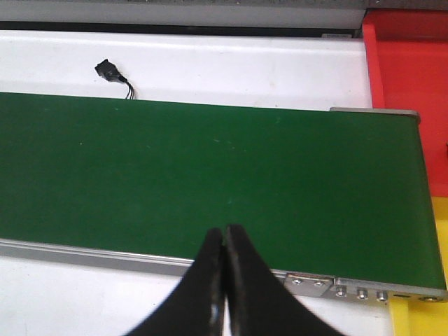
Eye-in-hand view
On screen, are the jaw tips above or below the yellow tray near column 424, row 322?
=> The jaw tips appear above the yellow tray near column 424, row 322 in the shot.
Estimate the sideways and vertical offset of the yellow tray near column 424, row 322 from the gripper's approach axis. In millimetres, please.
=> It's 164 mm to the right and 156 mm down in the gripper's frame.
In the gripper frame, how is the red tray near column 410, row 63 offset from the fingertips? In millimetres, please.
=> The hand-frame displacement from the fingertips to the red tray near column 410, row 63 is 224 mm to the right, 32 mm up and 341 mm forward.
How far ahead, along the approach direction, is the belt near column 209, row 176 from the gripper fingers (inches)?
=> Roughly 6.7 in.
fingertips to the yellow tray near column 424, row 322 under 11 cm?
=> No
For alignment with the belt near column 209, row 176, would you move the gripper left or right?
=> Hmm, left.
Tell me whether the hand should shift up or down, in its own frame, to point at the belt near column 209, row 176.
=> To aim directly at the belt near column 209, row 176, the end effector must shift, in its own frame, down.
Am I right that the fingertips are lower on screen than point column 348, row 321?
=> No.
